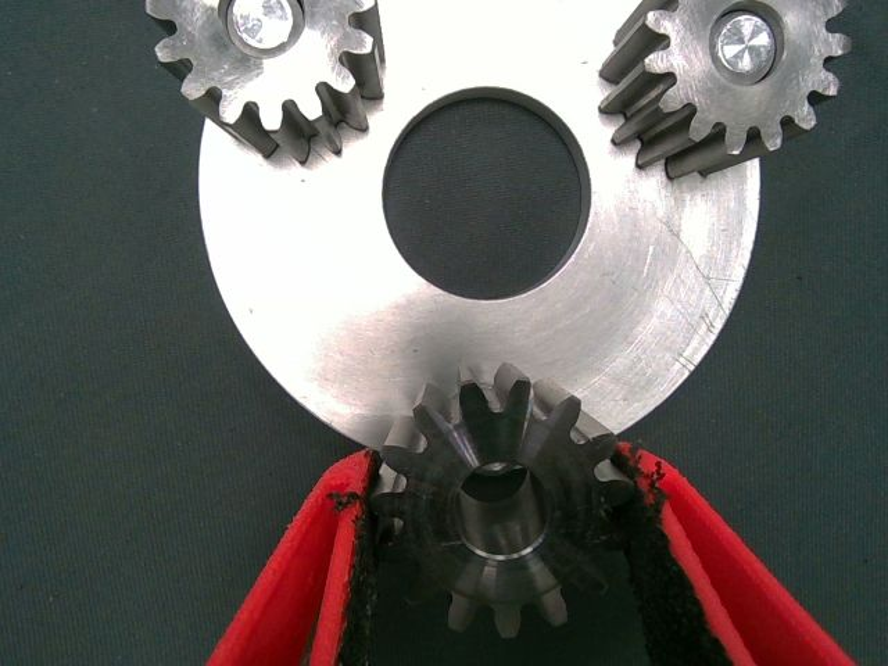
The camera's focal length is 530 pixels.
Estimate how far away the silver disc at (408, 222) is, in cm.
13.5
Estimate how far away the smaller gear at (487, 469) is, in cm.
8.5
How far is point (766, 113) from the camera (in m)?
0.109
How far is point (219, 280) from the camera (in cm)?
13.1
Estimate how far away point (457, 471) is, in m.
0.082
